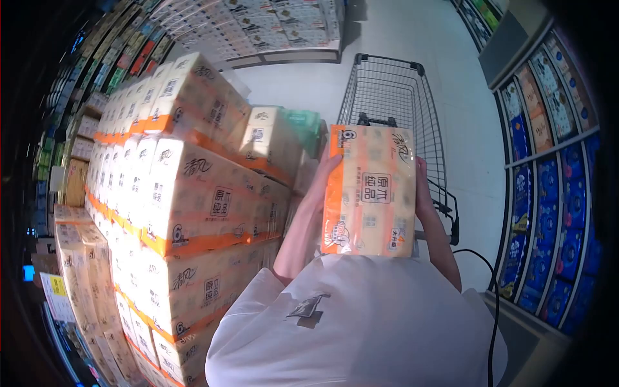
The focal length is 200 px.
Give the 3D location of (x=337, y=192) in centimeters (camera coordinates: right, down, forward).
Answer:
(6.7, -0.6, 41.5)

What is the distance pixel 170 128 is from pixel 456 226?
0.799 metres

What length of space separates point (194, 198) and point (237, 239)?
0.208 m

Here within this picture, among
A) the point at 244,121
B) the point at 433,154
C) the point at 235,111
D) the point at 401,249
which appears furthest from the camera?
the point at 433,154

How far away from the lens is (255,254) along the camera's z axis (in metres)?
0.588

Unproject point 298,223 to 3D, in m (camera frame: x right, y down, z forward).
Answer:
(-0.016, 0.062, 0.447)

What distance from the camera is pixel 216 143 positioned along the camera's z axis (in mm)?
460

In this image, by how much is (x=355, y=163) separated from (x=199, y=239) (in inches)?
14.01

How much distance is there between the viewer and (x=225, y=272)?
443 mm

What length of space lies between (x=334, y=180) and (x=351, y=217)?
0.286 feet

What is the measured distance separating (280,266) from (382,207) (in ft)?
0.861

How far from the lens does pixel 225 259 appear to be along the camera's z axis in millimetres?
445

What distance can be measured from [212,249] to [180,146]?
23.8cm

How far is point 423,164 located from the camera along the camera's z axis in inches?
16.46

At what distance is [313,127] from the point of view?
0.883 m

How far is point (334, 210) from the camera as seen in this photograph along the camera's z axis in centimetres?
41.5

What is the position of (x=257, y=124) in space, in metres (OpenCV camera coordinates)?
(-0.144, -0.212, 0.554)

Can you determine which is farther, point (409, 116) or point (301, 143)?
point (409, 116)

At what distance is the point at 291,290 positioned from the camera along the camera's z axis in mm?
358

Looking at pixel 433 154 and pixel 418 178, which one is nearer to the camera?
pixel 418 178

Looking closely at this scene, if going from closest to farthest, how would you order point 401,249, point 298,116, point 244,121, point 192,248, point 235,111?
point 192,248 < point 401,249 < point 235,111 < point 244,121 < point 298,116

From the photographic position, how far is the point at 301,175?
820 millimetres

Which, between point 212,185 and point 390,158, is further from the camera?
point 390,158
